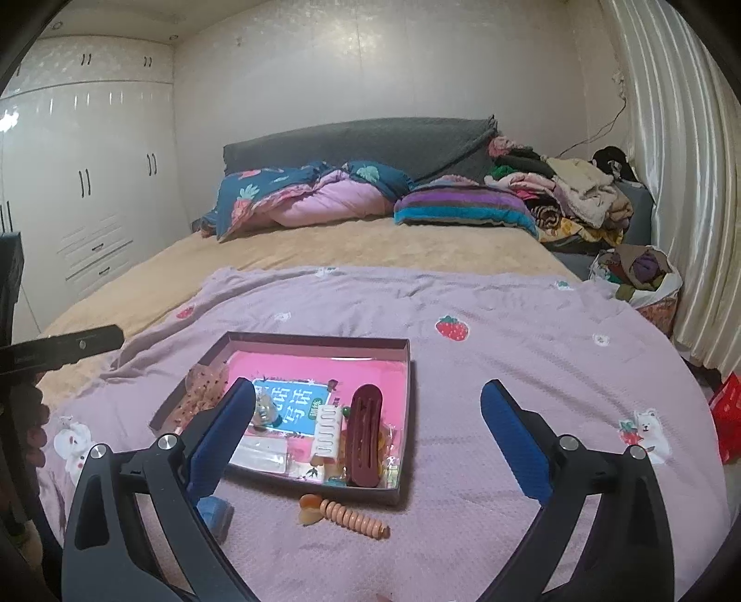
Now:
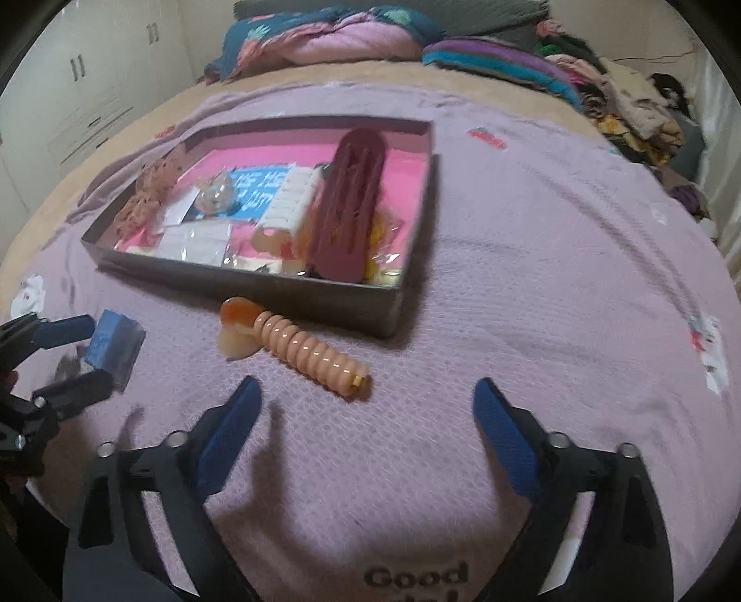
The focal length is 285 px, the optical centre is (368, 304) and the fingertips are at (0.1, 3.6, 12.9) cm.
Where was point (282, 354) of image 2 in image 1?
[339, 521]
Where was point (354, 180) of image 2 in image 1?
[364, 420]
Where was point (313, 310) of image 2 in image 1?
[351, 497]
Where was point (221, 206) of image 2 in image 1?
[267, 419]
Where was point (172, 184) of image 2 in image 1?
[222, 394]
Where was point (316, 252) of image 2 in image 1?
[351, 471]
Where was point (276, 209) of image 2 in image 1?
[321, 442]
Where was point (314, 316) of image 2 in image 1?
[351, 499]
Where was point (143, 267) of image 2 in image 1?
[226, 468]
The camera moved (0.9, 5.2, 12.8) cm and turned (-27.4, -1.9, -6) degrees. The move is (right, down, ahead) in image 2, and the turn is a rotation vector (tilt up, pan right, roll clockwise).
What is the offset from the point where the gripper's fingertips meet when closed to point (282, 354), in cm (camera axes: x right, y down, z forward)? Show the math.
Match in image 1: (339, 521)
Lens distortion: too large to triangulate
Depth by eye ≈ 12.9 cm
Right of the camera ≈ -4.1 cm
Down from the camera ≈ 2.4 cm
Offset = (right, down, depth) − fingertips = (-4.1, 2.4, 12.9) − (0.1, 3.6, 12.9) = (-4.2, -1.2, 0.0) cm
Would the fingertips close on that exact spot? maybe
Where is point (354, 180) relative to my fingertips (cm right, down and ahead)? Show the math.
Match in image 1: (364, 420)
Lens distortion: too large to triangulate
Depth by eye ≈ 15.4 cm
Right of the camera ≈ -0.8 cm
Down from the camera ≈ -7.2 cm
Offset = (right, down, depth) − fingertips = (-0.8, -7.2, 15.4) − (0.1, 3.6, 12.9) = (-0.9, -10.8, 2.5) cm
Would the fingertips close on that exact spot? no
